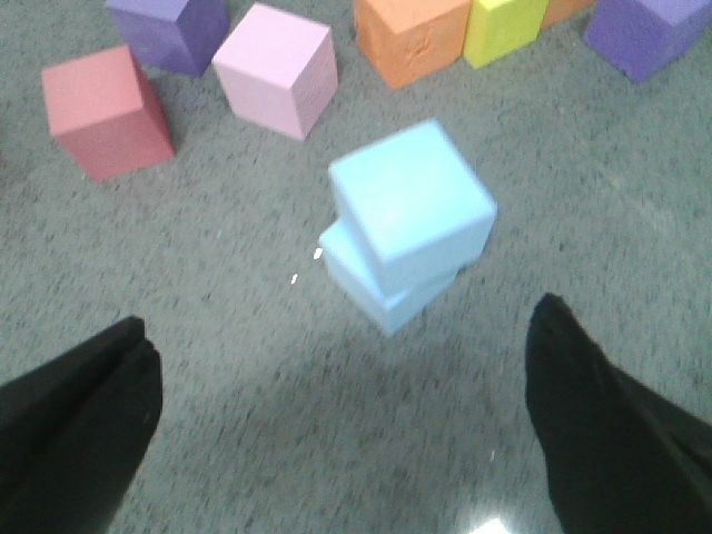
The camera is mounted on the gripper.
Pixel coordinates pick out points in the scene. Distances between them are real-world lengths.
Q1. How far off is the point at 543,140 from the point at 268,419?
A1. Somewhere around 27.3cm.

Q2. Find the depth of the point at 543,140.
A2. Around 40.3cm.

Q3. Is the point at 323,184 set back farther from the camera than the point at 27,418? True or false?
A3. True

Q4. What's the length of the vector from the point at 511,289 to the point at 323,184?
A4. My estimate is 15.0cm.

